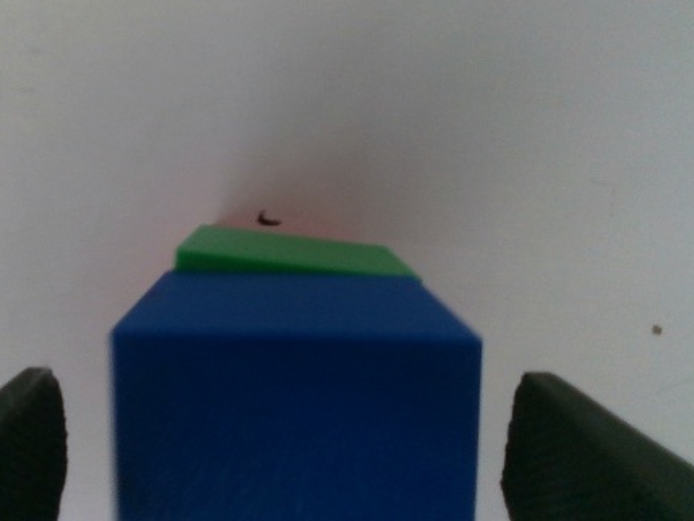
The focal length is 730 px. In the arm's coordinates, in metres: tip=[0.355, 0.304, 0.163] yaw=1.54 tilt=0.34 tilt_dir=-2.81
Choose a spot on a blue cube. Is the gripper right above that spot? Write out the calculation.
Blue cube: at (297, 409)
Where the gripper would land: (287, 418)
Error right in the image: about 0.001 m
Error up in the image: about 0.001 m
Image right, in the arm's axes = (cos(yaw), sin(yaw)) = (cos(1.54), sin(1.54)) = (0.031, 1.000)
Image up, in the arm's axes = (-sin(yaw), cos(yaw)) = (-1.000, 0.031)
Move = error right * image right + error up * image up = 0.001 * (0.031, 1.000) + 0.001 * (-1.000, 0.031) = (-0.001, 0.001) m
Target = tip + move = (0.355, 0.304) + (-0.001, 0.001) = (0.354, 0.305) m
Length of the move = sqrt((-0.001)^2 + 0.001^2) = 0.001 m
Lined up (within 0.02 m)? 0.001 < 0.02, so yes
